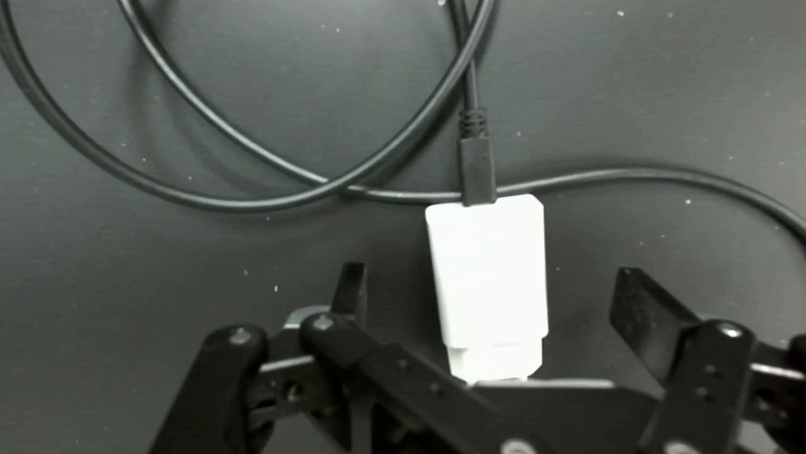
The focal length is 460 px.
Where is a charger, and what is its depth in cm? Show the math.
Position in the image: (487, 277)
Edges: (437, 297), (546, 284)
Size in the image = √((546 − 437)² + (297 − 284)²) = 110 px
Real size ≈ 3.9 cm
Distance = focal length × real size / size in the image = 460 × 3.9 / 110 = 16.3 cm
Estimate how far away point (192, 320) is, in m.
0.188
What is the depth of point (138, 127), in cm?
16.8
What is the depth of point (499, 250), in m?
0.159
